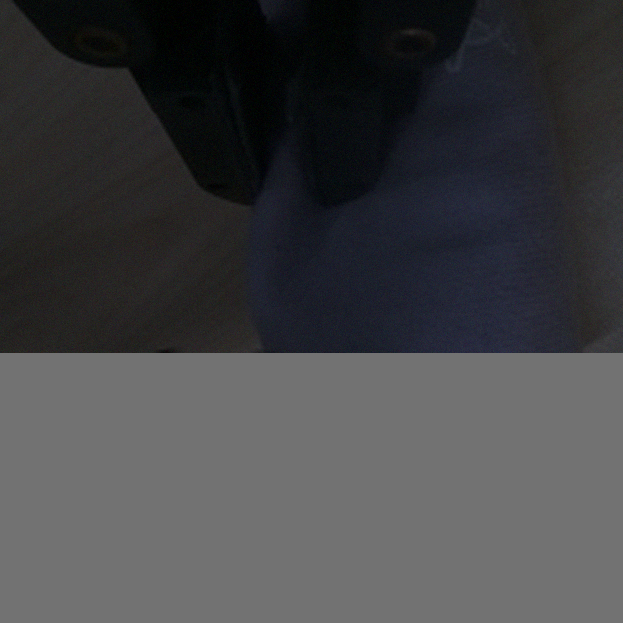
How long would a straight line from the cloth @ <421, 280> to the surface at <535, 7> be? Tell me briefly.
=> Around 2.2 in, point to point.
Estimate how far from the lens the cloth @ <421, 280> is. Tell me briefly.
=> Looks like 3.1 in.
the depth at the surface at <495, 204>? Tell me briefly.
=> 3.1 in.
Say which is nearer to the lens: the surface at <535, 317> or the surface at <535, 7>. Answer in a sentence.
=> Pretty sure it's the surface at <535, 317>.
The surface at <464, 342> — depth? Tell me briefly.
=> 3.0 in from the camera.
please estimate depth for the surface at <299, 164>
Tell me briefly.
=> 3.6 in.
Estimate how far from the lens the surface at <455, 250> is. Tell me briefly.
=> About 3.1 in from the camera.
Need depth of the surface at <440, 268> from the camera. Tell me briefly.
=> Roughly 3.1 in.
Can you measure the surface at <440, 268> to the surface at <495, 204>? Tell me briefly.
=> Roughly 0.4 in.
